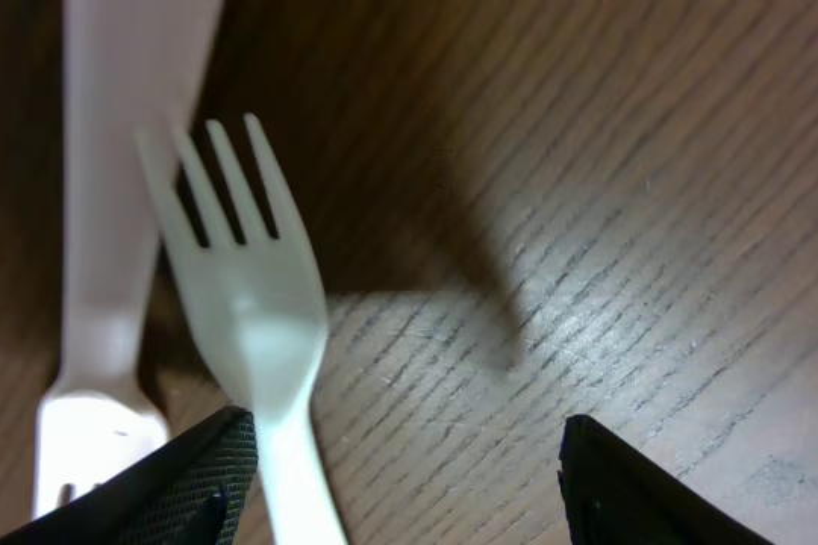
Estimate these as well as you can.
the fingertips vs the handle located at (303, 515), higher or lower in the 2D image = Higher.
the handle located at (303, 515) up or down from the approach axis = Down.
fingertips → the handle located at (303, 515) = 44 millimeters.
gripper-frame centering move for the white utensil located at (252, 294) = Left 30 millimeters, up 26 millimeters.
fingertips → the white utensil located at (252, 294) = 42 millimeters.
